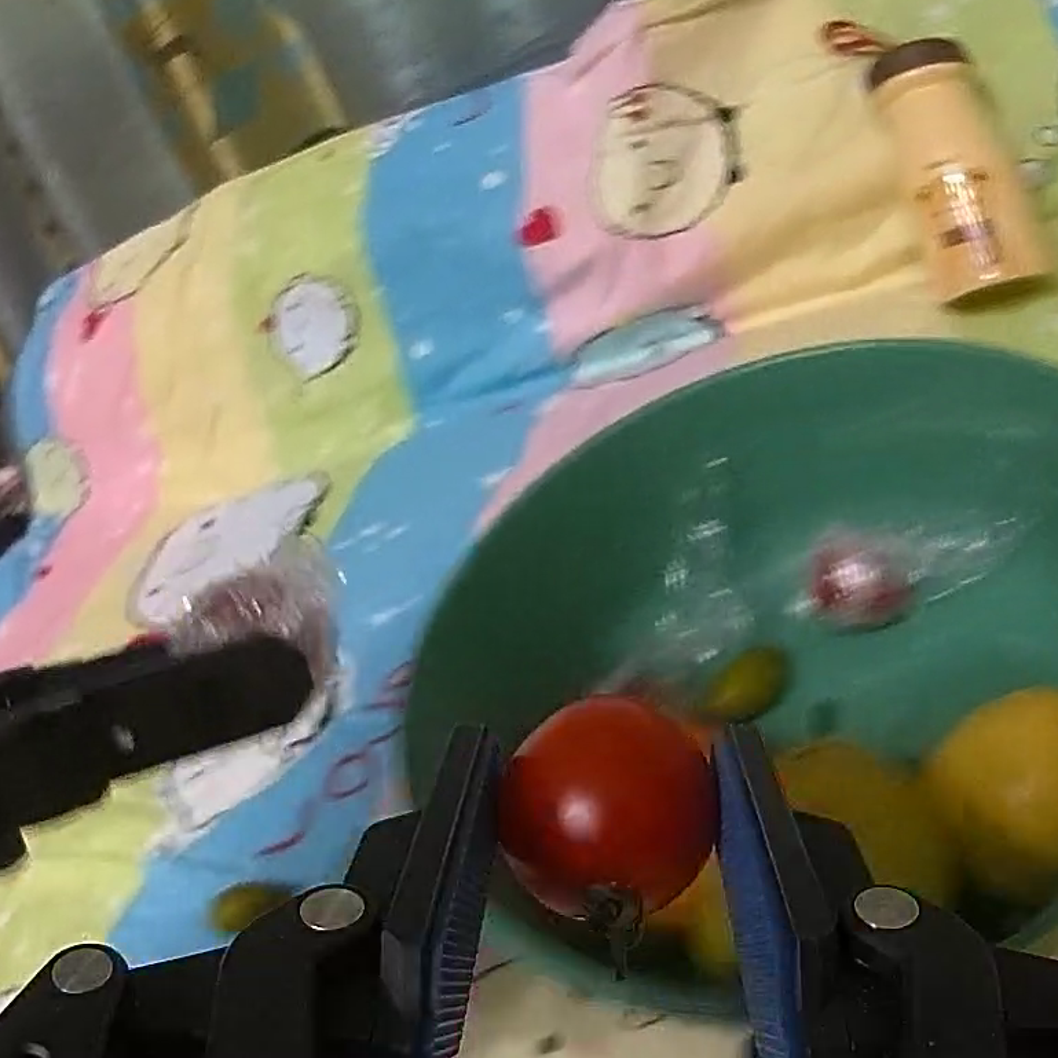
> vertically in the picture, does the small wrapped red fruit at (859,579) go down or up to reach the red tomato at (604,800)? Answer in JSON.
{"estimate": "down"}
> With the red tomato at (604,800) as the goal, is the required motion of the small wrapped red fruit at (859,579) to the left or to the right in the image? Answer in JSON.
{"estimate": "left"}
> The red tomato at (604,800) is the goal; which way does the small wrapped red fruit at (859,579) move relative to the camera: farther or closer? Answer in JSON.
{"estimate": "closer"}
